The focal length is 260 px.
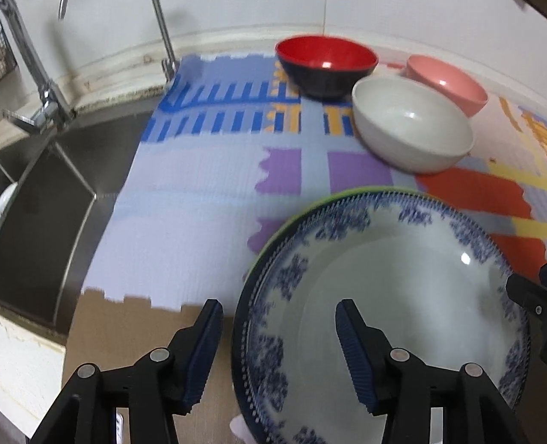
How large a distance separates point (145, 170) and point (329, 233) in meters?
0.196

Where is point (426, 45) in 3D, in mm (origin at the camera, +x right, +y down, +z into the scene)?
(249, -299, 309)

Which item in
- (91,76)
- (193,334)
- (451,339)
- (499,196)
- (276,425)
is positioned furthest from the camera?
(91,76)

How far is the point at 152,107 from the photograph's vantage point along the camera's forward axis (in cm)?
33.4

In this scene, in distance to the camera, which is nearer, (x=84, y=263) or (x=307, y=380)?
(x=307, y=380)

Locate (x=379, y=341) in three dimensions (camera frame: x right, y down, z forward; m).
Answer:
(0.037, 0.041, 0.079)

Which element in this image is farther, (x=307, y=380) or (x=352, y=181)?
(x=352, y=181)

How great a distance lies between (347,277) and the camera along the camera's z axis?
160 mm

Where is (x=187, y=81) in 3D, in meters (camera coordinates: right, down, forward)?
(-0.120, -0.197, 0.316)

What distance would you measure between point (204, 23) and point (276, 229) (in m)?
0.360

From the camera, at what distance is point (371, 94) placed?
23.2cm

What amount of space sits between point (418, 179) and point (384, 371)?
0.204 m

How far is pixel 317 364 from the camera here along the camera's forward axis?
130mm

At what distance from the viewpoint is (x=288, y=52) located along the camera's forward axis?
0.271 m

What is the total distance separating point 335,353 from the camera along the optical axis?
136 mm

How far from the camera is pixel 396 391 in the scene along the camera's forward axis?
0.059 m

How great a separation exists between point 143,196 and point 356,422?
9.65 inches

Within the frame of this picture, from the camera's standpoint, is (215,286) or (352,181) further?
(352,181)

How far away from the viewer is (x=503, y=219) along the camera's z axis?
0.193m

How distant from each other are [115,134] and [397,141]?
40.4 cm

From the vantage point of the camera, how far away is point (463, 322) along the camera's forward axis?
140 mm

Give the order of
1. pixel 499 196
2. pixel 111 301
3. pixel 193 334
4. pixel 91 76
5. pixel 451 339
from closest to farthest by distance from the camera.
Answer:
pixel 193 334 → pixel 451 339 → pixel 111 301 → pixel 499 196 → pixel 91 76

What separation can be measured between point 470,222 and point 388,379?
16.3 cm
